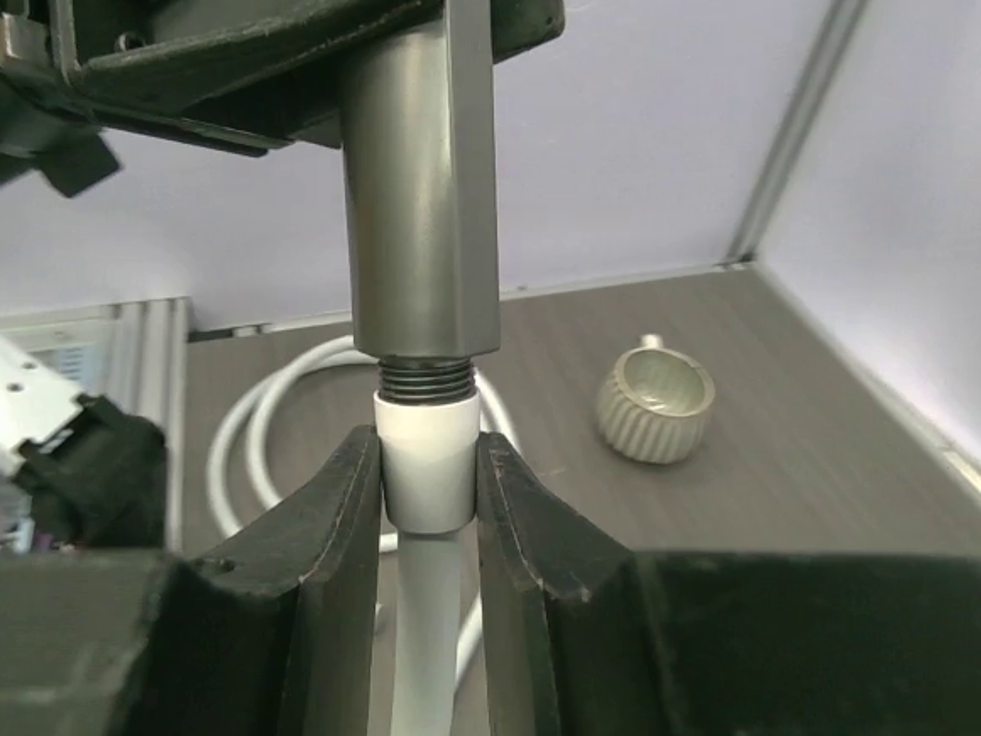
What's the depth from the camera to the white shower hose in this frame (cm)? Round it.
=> Its depth is about 63 cm.
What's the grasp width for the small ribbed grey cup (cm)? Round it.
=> Approximately 10 cm.
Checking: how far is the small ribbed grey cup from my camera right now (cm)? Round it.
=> Somewhere near 57 cm.
